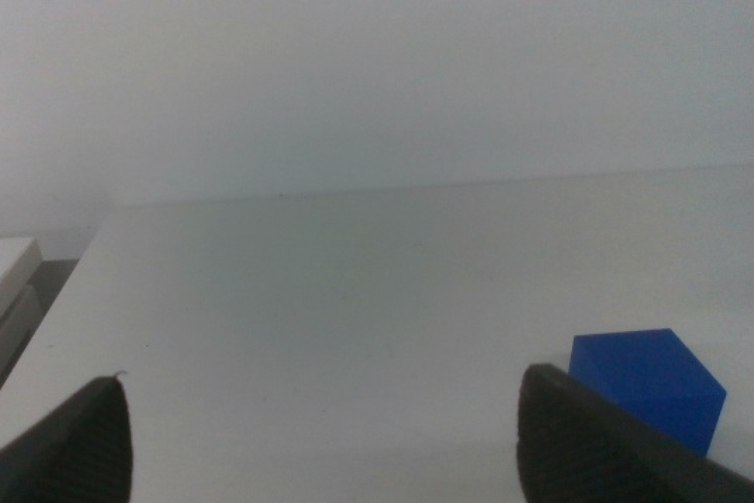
Measured along the approach axis, the fingertips are short of the blue cube at (641, 388) by 0.143 m.
Relative to the end effector, the blue cube at (641, 388) falls on the right.
